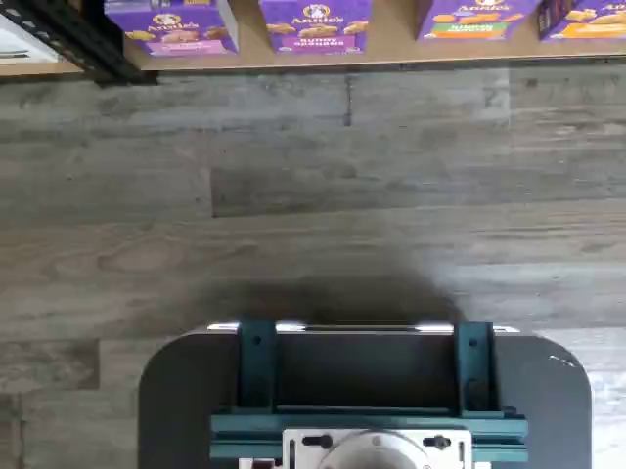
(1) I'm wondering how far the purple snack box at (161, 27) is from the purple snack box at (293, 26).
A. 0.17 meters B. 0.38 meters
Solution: A. 0.17 meters
